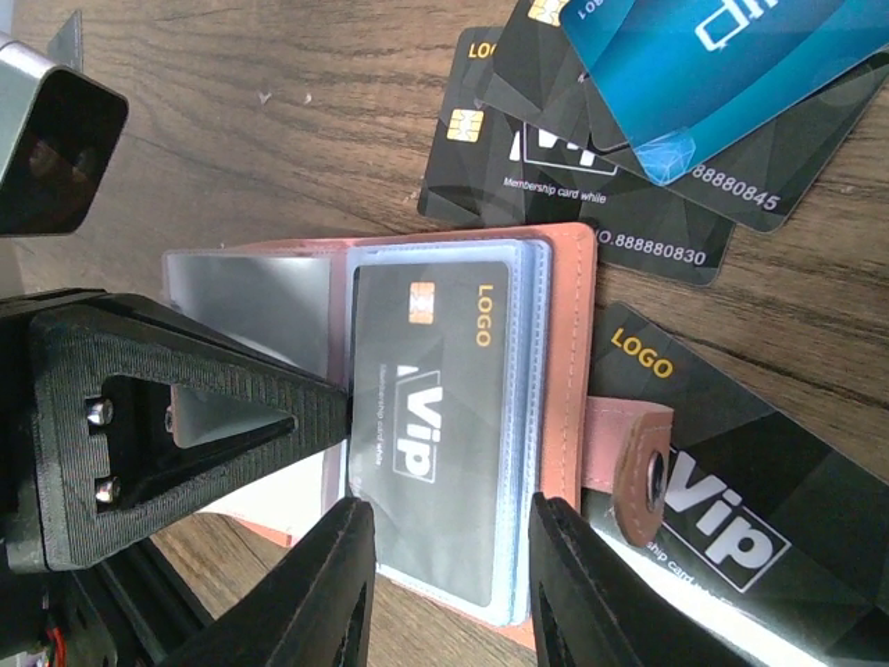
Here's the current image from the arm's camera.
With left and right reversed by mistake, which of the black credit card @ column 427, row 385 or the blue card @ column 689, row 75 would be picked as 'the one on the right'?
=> the black credit card
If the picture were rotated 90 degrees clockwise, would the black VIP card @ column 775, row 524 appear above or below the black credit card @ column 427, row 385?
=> below
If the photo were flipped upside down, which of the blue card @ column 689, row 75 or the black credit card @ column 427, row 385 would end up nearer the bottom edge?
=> the blue card
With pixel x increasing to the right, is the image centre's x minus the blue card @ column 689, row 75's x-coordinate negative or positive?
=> negative
